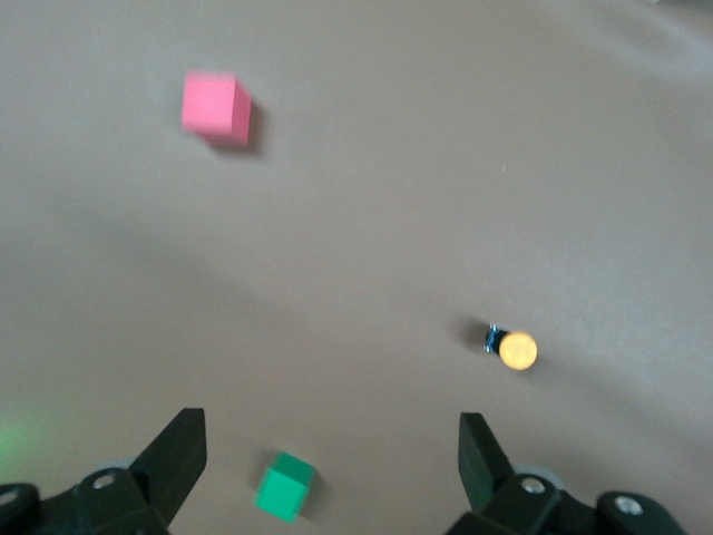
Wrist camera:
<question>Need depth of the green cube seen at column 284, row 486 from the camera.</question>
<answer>498 mm.</answer>
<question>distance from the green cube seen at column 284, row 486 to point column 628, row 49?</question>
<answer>658 mm.</answer>
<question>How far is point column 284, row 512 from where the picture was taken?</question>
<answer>497 mm.</answer>
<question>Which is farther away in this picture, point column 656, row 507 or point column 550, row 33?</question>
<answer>Point column 550, row 33.</answer>
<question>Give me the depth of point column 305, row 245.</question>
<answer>541 mm.</answer>
